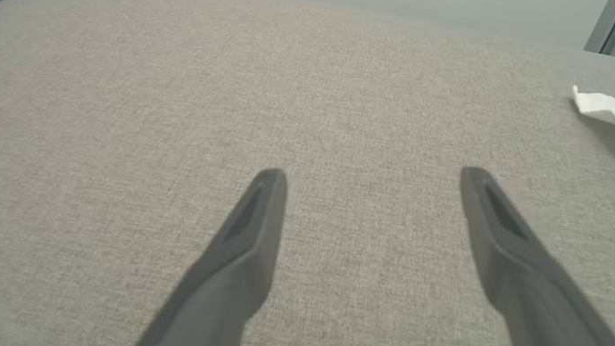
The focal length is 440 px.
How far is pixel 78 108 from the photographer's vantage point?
262 mm

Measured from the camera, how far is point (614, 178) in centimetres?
22.9

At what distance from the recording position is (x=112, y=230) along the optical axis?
20.3 cm

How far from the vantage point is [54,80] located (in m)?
0.28

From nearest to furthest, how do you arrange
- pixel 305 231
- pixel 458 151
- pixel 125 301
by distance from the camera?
1. pixel 125 301
2. pixel 305 231
3. pixel 458 151

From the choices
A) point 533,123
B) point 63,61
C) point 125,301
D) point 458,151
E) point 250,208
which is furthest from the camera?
point 63,61

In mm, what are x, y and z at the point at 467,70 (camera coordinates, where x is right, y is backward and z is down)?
(121, -318, -78)

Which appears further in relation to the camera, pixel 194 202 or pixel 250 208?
pixel 194 202

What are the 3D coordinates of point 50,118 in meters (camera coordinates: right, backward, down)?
(-0.135, -0.256, -0.030)

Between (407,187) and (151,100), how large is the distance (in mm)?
155

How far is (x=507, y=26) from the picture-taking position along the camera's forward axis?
64.8 centimetres

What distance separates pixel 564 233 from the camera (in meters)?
0.20

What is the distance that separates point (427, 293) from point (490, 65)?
0.725ft

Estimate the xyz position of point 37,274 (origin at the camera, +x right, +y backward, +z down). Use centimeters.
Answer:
(-10.3, -18.9, 3.9)

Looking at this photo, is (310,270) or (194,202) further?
(194,202)

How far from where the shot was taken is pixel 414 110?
269mm

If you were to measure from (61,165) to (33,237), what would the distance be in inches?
1.66

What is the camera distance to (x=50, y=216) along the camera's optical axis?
20.8cm

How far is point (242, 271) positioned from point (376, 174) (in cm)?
15.4

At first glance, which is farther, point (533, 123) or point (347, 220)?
point (533, 123)

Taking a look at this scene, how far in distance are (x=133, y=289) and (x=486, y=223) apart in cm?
14.9

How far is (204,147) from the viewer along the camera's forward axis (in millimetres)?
240
